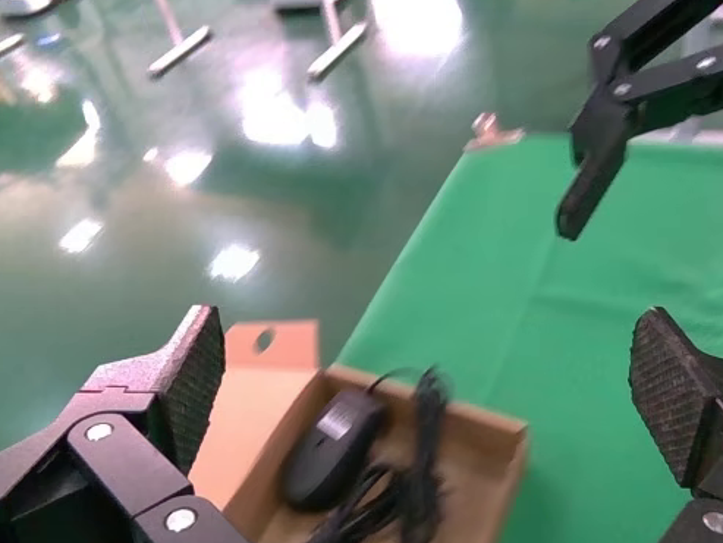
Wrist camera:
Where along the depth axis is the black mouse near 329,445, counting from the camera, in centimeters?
Around 49.3 centimeters
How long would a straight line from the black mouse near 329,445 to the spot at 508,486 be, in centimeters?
Around 13.9 centimeters
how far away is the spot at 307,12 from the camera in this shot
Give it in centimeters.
Around 323.2 centimeters
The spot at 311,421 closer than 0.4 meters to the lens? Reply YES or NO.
NO
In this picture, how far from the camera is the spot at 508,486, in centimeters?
Around 44.9 centimeters
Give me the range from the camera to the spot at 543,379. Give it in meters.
Around 0.537 meters
